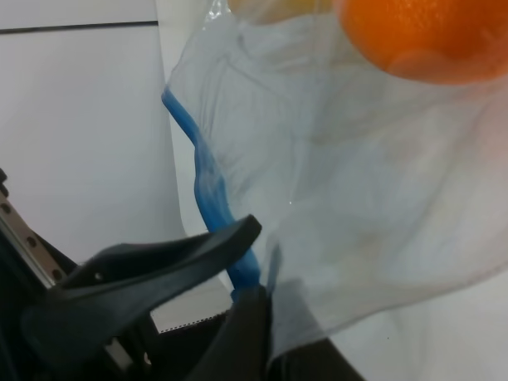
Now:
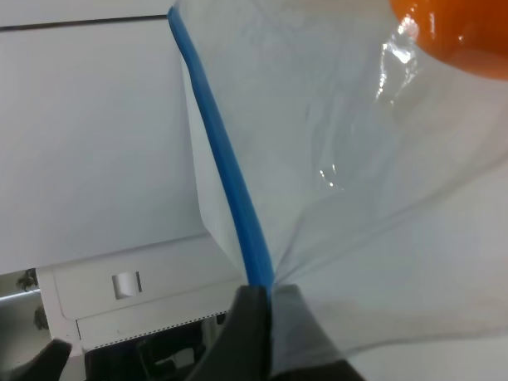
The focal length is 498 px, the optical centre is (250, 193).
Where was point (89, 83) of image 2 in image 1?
[70, 88]
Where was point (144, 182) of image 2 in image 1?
[125, 188]
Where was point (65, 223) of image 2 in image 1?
[44, 229]
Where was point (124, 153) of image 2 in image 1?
[104, 158]
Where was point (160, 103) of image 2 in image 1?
[142, 109]
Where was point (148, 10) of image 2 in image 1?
[131, 16]
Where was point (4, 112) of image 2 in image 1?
out of view
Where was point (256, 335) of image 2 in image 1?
on the gripper
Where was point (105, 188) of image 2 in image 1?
[85, 193]
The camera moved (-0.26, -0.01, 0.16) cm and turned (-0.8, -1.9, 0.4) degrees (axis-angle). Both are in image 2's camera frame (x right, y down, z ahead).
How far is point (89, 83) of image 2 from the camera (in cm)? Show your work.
Match in image 1: (70, 88)
Lens distortion: small
Corrected for the turn = (70, 88) rotated by (0.8, 1.9, -0.4) degrees = (87, 83)
Shift in x = 87 - 89 = -2 px, too small to triangulate
Depth by eye ~ 71.6 cm
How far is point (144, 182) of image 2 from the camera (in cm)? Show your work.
Match in image 1: (125, 188)
Lens distortion: small
Corrected for the turn = (125, 188) rotated by (0.8, 1.9, -0.4) degrees = (142, 182)
Shift in x = 142 - 144 = -2 px, too small to triangulate
Depth by eye ~ 80.6 cm
